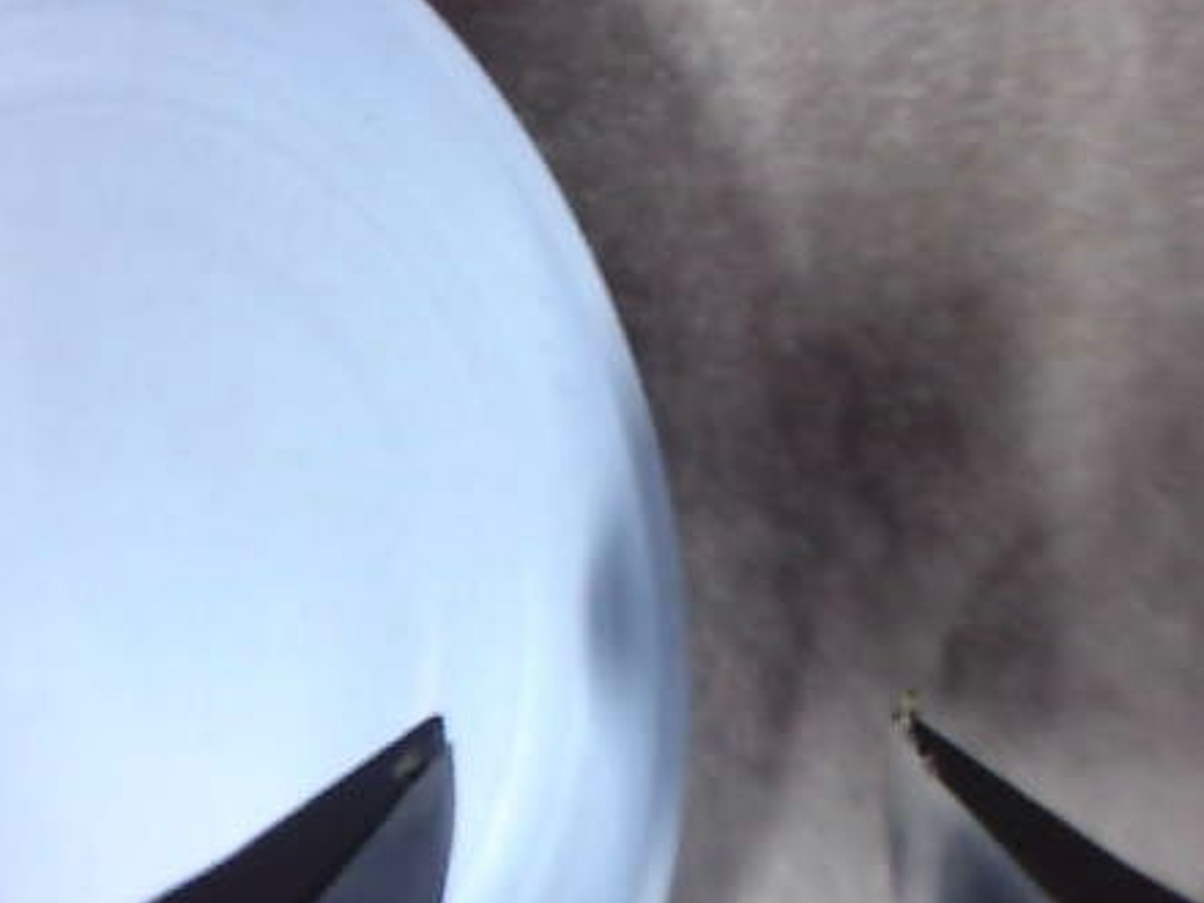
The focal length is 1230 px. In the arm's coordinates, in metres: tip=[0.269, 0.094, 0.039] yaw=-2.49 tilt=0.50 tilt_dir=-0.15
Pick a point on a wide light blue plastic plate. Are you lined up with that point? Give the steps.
Wide light blue plastic plate: at (127, 403)
Where the gripper would land: (761, 750)
Error right in the picture: about -0.088 m
Error up in the picture: about 0.042 m
Picture right, in the arm's axes = (cos(yaw), sin(yaw)) = (cos(-2.49), sin(-2.49)) = (-0.795, -0.606)
Picture up, in the arm's axes = (-sin(yaw), cos(yaw)) = (0.606, -0.795)
Move = error right * picture right + error up * picture up = -0.088 * (-0.795, -0.606) + 0.042 * (0.606, -0.795) = (0.095, 0.020) m
Goal = tip + move = (0.269, 0.094) + (0.095, 0.020) = (0.364, 0.114) m
Distance to move = sqrt(0.095^2 + 0.020^2) = 0.097 m
Lined up (within 0.02 m)? 0.097 >= 0.02, so no
